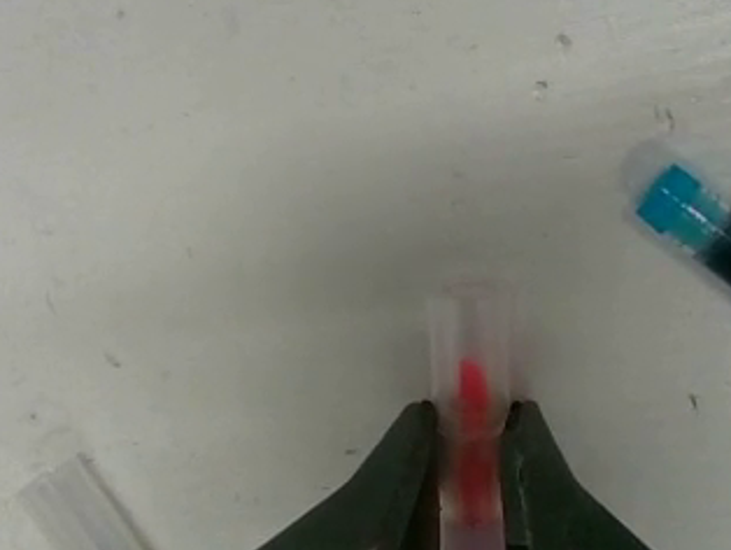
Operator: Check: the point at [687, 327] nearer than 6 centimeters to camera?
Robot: No.
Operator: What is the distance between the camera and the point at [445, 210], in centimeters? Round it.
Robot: 14 centimeters.
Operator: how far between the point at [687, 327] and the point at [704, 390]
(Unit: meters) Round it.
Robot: 0.01 meters.
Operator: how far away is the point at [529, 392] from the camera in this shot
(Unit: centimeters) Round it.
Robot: 15 centimeters.
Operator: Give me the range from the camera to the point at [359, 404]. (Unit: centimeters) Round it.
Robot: 15 centimeters.
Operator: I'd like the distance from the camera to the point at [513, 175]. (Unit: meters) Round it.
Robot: 0.14 meters.
